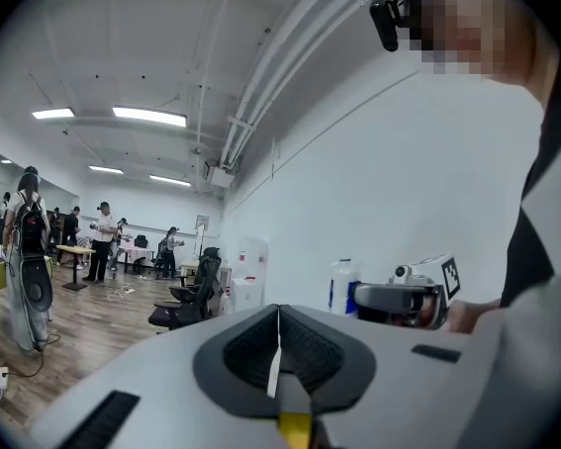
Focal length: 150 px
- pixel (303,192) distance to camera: 123cm
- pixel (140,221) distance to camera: 393cm
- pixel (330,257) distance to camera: 87cm
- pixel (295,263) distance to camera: 115cm
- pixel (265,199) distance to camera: 191cm
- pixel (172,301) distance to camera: 224cm
